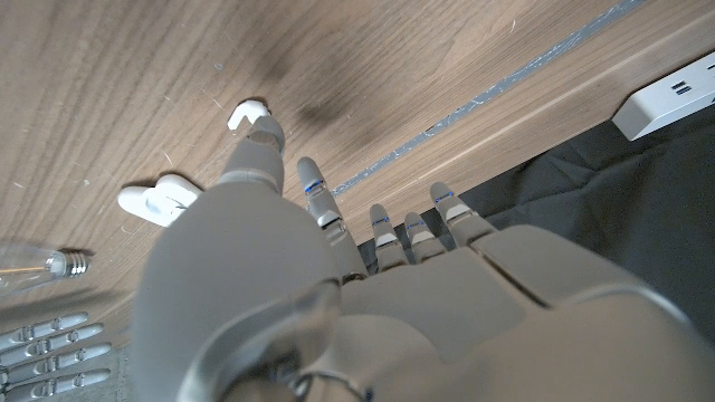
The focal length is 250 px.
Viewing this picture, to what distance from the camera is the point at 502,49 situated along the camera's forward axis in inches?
8.11

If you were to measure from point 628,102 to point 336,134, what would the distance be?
0.432 meters

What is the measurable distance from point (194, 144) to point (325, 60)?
0.380 feet

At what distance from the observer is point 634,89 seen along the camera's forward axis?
13.48 inches

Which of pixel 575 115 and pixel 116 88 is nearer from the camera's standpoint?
pixel 116 88

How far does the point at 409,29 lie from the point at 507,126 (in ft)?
0.736

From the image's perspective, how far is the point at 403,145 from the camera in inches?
11.18

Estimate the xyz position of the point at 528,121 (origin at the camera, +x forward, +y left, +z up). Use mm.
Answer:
(324, -230, 104)

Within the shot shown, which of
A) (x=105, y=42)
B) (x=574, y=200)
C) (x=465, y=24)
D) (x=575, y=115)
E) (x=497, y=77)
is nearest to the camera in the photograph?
(x=105, y=42)

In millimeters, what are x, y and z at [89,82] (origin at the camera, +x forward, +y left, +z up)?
(134, 142, 62)

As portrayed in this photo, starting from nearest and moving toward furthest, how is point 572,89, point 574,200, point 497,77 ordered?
1. point 497,77
2. point 572,89
3. point 574,200

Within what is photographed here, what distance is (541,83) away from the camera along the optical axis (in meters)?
0.263

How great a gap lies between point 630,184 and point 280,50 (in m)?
0.532

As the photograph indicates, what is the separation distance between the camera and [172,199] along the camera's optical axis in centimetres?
21.4

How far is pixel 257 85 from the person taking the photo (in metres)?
0.165

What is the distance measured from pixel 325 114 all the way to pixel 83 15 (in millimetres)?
136

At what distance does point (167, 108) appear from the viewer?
0.160 m

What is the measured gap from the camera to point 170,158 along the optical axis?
0.195 metres

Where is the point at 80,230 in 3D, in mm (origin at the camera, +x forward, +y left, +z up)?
(236, 258, -20)

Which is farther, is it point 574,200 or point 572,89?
point 574,200

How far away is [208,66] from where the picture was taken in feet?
0.478

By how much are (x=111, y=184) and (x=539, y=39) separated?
0.370m

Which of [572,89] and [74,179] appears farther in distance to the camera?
[572,89]
